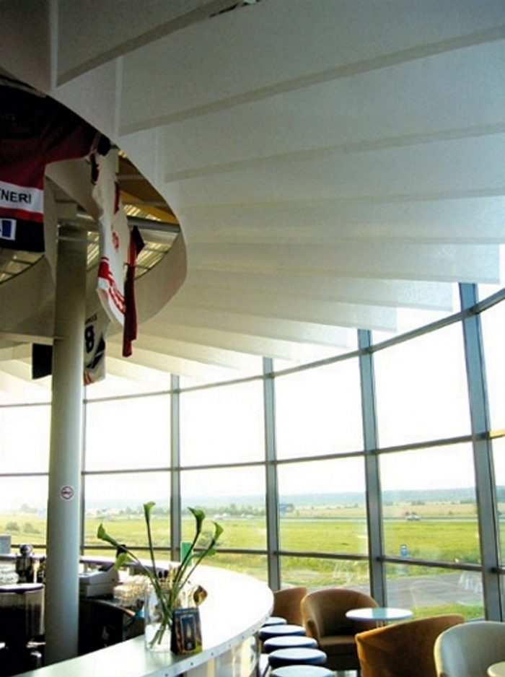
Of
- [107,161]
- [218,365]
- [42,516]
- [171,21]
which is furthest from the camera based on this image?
[42,516]

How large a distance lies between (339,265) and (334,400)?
334 centimetres

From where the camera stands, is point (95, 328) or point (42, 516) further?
point (42, 516)

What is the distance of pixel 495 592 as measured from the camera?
6477mm

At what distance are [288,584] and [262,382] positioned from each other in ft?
8.93

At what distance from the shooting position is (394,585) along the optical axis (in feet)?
26.6

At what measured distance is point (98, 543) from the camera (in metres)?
11.9

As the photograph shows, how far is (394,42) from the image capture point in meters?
3.33

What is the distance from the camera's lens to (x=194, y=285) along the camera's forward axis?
6.94 meters

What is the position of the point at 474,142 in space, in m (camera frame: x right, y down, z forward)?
(1.38, -1.22, 4.54)

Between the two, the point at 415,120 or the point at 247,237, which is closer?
the point at 415,120

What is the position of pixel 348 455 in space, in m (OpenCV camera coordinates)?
(1.16, 1.42, 8.85)

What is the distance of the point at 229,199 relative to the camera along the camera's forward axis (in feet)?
16.4

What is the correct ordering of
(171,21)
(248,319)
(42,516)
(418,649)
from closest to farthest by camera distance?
(171,21) < (418,649) < (248,319) < (42,516)

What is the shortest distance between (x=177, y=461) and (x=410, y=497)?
4.20 meters

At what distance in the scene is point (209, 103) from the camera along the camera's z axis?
12.2ft

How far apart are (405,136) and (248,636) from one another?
2752mm

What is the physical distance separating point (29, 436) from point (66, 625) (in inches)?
292

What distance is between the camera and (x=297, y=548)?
31.3ft

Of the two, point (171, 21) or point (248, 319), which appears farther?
point (248, 319)

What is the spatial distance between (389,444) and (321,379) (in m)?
1.57

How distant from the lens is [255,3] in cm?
334

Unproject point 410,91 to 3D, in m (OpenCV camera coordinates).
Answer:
(0.85, -1.33, 3.93)
